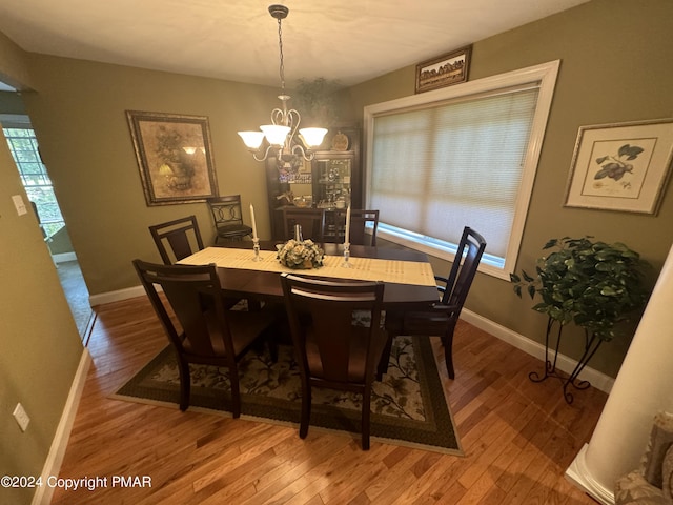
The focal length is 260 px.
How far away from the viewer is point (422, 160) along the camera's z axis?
9.75 feet

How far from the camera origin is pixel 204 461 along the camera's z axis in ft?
4.71

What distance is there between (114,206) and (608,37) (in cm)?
431

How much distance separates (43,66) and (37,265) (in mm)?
2014

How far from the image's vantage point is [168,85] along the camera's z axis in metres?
2.89

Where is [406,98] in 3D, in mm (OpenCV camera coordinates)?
(752, -1658, 2822)

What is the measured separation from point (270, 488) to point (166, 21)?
300 centimetres

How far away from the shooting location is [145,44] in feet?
7.24

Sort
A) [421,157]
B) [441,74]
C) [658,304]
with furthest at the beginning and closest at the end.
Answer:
[421,157], [441,74], [658,304]

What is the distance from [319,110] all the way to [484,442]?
354 cm

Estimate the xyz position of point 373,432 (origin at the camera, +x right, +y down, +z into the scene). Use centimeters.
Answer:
(22, 109, 158)

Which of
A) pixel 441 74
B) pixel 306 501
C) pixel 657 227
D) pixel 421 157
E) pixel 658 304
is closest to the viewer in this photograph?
pixel 658 304

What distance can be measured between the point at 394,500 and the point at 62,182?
12.5ft

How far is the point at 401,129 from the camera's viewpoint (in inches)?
123

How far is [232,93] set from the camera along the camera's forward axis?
3242mm

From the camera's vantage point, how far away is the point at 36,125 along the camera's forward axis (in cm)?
245

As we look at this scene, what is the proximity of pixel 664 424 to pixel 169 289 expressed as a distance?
2128 mm

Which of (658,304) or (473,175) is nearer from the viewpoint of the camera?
(658,304)

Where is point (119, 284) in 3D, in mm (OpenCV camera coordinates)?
(-2543, 376, 3072)

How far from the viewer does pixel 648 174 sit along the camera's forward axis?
151 cm

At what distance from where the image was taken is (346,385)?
1409 millimetres

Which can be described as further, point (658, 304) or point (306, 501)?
point (306, 501)

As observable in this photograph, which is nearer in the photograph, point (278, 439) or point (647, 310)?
point (647, 310)
